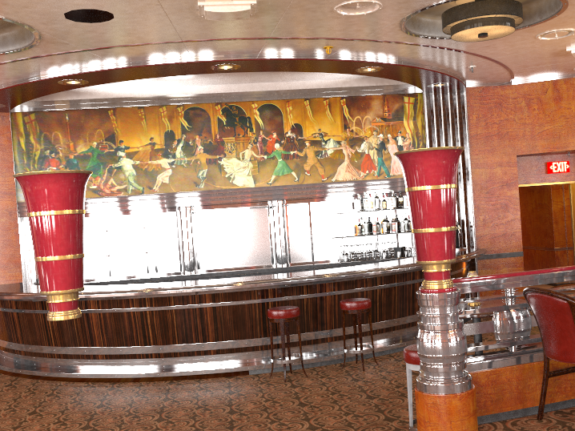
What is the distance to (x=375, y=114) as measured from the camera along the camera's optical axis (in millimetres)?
11170

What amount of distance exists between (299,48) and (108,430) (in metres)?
4.50

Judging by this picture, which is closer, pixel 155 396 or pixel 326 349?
pixel 155 396

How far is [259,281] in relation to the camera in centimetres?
786

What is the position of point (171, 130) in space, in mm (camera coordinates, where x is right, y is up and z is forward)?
(-1750, 1279, 10872)

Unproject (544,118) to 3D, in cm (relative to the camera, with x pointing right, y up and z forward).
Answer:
(399, 151, 1092)

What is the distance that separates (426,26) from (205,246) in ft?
16.6

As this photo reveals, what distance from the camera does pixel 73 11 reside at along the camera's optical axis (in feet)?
23.3

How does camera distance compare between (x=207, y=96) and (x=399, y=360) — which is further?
(x=207, y=96)

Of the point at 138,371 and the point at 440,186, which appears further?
the point at 138,371

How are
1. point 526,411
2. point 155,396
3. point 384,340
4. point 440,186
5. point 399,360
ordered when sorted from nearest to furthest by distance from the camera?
point 440,186, point 526,411, point 155,396, point 399,360, point 384,340

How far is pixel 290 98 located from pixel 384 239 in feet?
8.83

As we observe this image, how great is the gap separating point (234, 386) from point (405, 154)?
436 cm

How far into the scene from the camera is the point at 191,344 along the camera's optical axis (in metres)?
8.04

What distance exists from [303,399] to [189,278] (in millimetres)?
4358

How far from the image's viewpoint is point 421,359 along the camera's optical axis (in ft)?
12.6

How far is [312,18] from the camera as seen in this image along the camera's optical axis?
686 cm

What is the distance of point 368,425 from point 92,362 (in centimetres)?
402

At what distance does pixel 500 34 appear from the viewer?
7.26 m

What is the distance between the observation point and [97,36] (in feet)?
23.1

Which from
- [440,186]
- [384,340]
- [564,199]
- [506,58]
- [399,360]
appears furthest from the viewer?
[564,199]

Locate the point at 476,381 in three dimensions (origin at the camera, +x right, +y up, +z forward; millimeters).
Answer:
(1125, -992, 4177)

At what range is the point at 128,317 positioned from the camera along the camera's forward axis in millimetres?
8128
